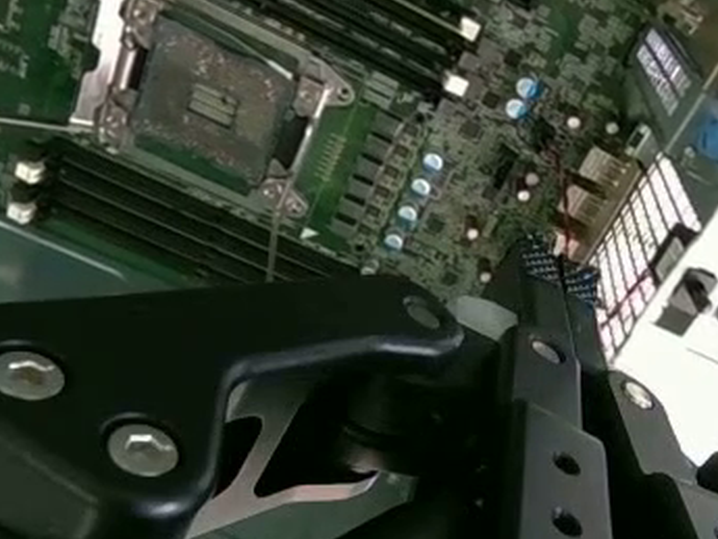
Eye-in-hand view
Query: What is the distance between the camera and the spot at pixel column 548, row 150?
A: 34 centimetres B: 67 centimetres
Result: A
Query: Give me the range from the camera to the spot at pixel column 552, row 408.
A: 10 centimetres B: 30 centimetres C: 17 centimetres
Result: A
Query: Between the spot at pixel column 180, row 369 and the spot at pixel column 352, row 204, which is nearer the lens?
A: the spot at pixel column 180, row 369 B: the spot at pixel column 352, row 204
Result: A
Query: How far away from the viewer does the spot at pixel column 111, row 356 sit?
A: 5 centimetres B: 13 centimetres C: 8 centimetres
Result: C
